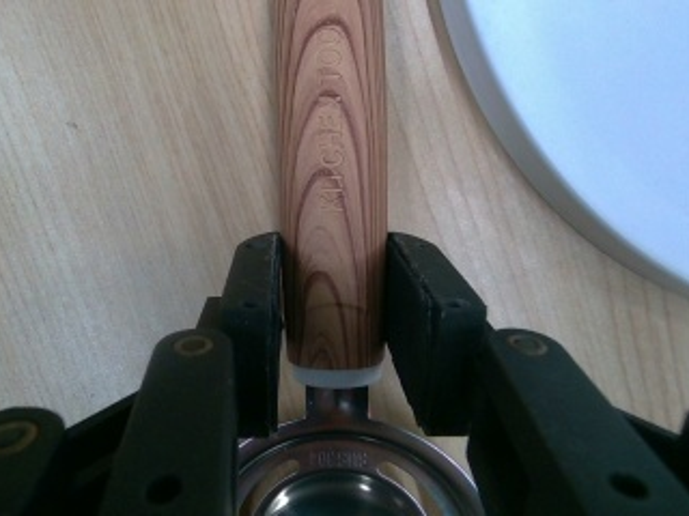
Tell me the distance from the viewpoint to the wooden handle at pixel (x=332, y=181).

8.8 cm.

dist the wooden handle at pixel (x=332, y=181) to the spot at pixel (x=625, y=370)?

9.0 cm.

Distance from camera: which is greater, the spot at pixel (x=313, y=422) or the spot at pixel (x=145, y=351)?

The spot at pixel (x=145, y=351).

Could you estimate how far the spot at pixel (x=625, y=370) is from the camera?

12.2 cm.

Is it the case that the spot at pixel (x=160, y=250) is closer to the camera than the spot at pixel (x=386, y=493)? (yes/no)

No.

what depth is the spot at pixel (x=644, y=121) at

10.4 cm.

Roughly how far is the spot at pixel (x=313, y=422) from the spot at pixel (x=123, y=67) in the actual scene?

8.9 cm.

